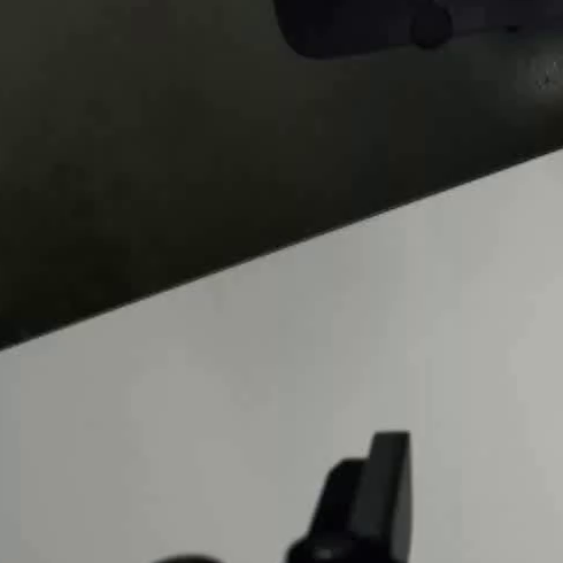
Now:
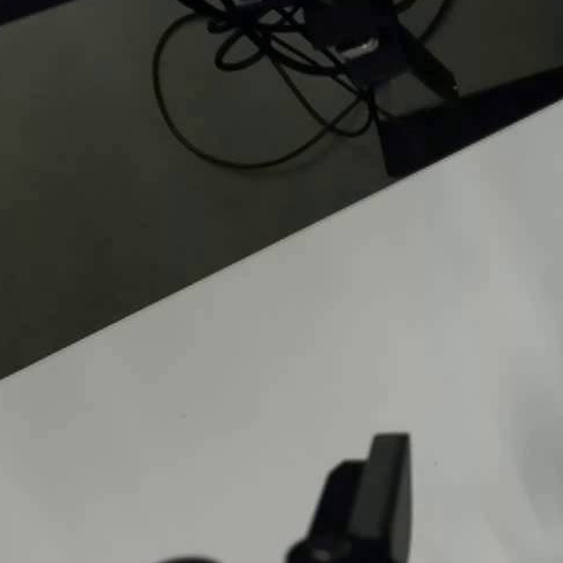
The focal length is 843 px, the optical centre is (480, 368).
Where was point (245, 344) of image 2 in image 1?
[517, 218]
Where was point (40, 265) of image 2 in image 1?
[130, 74]
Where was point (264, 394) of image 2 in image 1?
[528, 253]
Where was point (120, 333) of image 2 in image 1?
[424, 204]
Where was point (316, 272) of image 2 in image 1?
out of view
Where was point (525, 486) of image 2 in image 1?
out of view
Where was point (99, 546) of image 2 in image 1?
[396, 344]
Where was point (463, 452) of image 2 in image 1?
out of view
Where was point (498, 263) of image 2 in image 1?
out of view
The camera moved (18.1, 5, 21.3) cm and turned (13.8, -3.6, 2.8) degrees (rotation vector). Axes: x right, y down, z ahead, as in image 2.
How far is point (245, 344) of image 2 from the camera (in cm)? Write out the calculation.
Match in image 1: (517, 218)
Lens distortion: small
Corrected for the turn = (517, 218) rotated by (-13.8, 3.6, -2.8) degrees = (567, 420)
Shift in x = 567 − 245 = 322 px
Pixels from centre = 567 − 480 = 87 px
Depth = (focal length × move right − pixels from centre × move ahead) ÷ shift = (843 × 18.1 − 87 × 21.3) ÷ 322 = (15258.3 − 1853.1) ÷ 322 = 13405.2 ÷ 322 = 41.6 cm
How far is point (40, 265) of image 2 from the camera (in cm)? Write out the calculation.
Match in image 1: (130, 74)
Lens distortion: small
Corrected for the turn = (130, 74) rotated by (-13.8, 3.6, -2.8) degrees = (198, 307)
Shift in x = 198 − 40 = 158 px
Pixels from centre = 198 − 480 = -282 px
Depth = (focal length × move right − pixels from centre × move ahead) ÷ shift = (843 × 18.1 − (-282) × 21.3) ÷ 158 = (15258.3 − (-6006.6)) ÷ 158 = 21264.9 ÷ 158 = 134.6 cm
